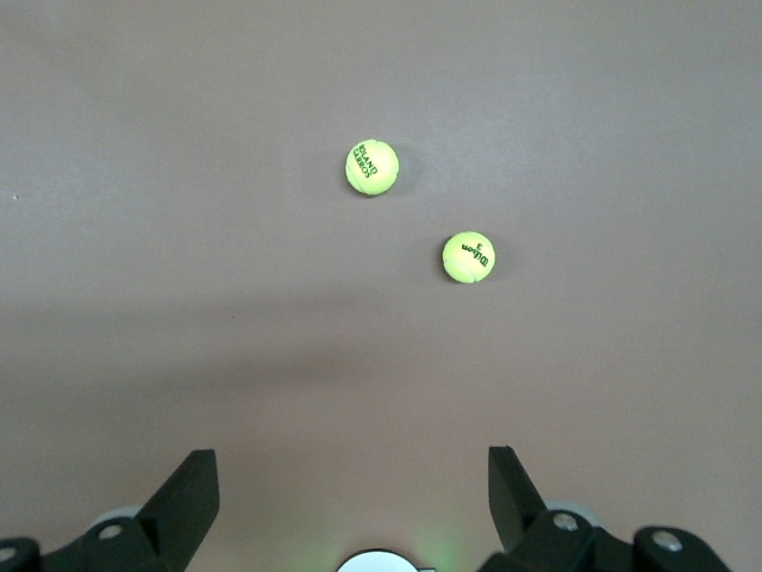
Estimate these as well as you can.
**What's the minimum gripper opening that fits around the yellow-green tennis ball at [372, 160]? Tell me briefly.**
Just about 6.5 cm.

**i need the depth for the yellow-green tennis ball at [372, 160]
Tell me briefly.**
Somewhere near 56.8 cm.

